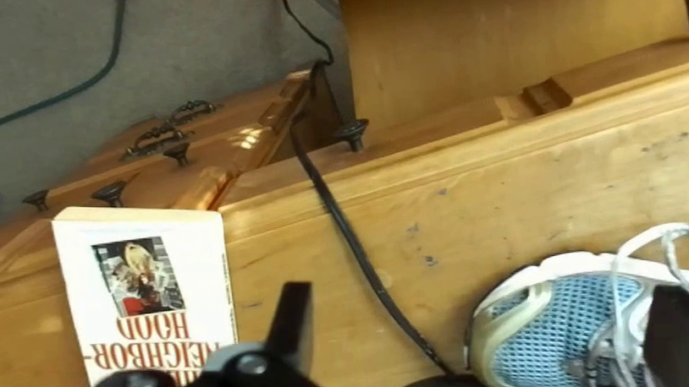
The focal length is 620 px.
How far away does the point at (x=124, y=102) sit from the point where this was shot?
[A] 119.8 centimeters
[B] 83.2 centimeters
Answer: A
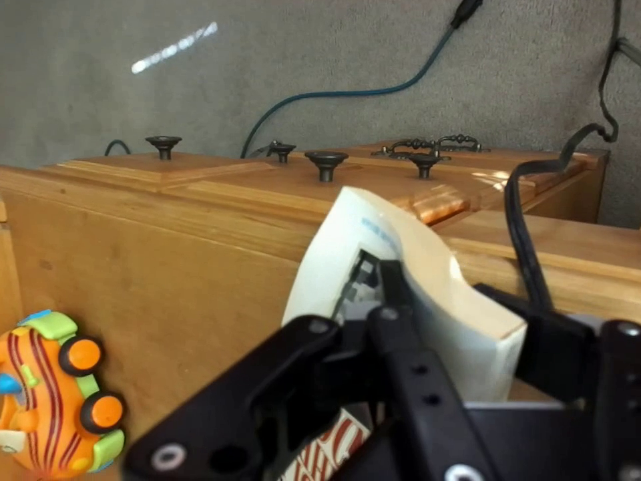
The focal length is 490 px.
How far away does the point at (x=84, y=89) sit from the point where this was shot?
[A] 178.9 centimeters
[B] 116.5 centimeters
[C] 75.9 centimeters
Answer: A
